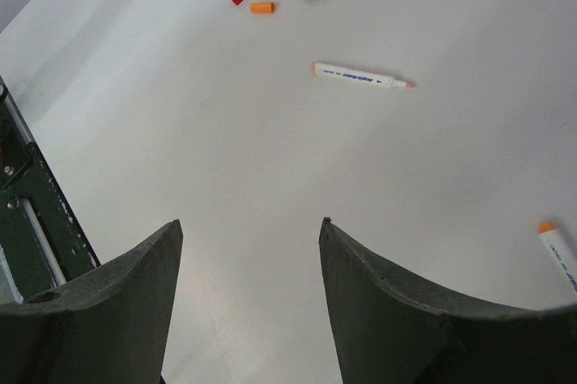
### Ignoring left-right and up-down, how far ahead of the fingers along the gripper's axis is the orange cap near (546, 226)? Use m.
The orange cap near (546, 226): 0.071 metres.

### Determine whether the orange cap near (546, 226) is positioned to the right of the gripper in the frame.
Yes

